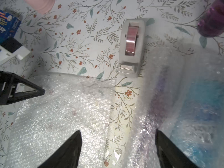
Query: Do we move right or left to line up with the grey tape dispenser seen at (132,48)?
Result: Right.
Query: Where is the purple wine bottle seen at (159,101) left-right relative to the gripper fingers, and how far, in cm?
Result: Right: 6.6 cm.
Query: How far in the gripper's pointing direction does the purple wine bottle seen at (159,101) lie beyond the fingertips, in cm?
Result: Approximately 6.5 cm.
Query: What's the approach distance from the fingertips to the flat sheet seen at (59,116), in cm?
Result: Approximately 14.2 cm.
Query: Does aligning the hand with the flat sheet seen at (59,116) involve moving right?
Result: Nope.
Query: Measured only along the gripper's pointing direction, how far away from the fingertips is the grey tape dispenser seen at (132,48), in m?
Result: Approximately 0.147 m.
